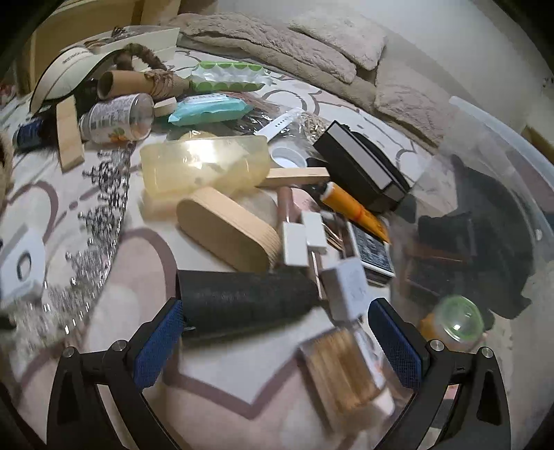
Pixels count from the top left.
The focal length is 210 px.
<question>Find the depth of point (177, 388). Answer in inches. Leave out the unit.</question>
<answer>4.3</answer>
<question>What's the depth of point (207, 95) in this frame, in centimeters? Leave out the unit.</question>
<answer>25.5</answer>
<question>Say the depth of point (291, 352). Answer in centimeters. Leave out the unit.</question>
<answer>14.9</answer>
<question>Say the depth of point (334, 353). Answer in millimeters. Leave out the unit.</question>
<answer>128</answer>
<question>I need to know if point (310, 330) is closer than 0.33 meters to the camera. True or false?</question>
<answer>true</answer>
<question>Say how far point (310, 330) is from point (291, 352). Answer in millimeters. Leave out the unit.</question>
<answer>25</answer>
